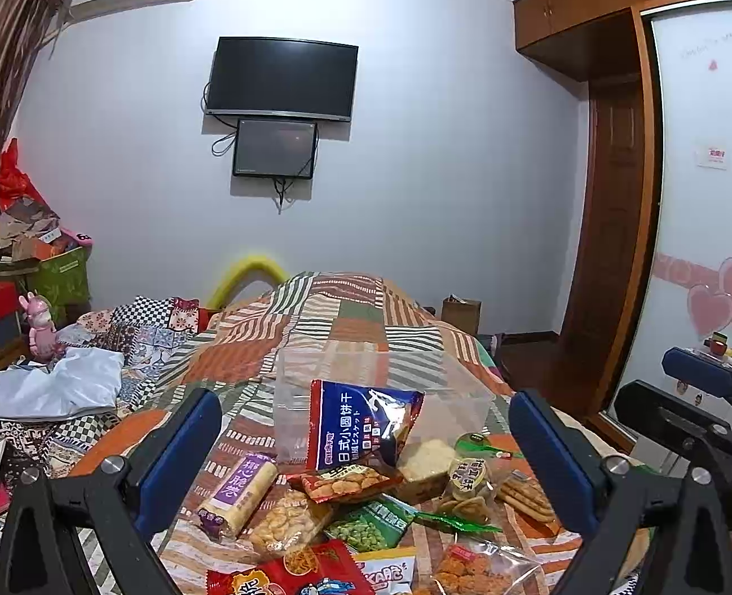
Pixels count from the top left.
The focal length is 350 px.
### how far is the spot at pixel 505,270 from the spot at pixel 441,125 in real life
Answer in m.
About 1.00 metres.

### What's the camera's distance to the spot at pixel 441,125 in m?
Maybe 1.74 metres.

### 4.5 metres — is the spot at pixel 505,270 closer than that to the camera? Return a boolean.
True

### How far off is the spot at pixel 196,379 from whoever took this picture in m?
Looks like 0.53 metres.

### How far back from the lens is the spot at pixel 569,365 in m?
About 2.08 metres.

